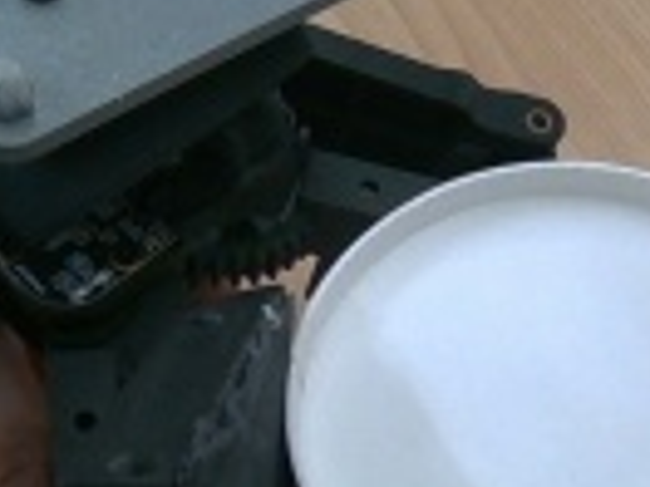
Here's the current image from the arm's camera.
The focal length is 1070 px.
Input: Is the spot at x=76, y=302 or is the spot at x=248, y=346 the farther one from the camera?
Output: The spot at x=76, y=302
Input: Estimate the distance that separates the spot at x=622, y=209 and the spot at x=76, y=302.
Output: 8.6 cm
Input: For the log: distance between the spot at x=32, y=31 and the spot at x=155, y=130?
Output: 3.2 cm
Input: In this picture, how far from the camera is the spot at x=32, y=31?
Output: 13.2 cm
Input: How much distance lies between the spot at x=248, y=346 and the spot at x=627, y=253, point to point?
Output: 3.9 cm
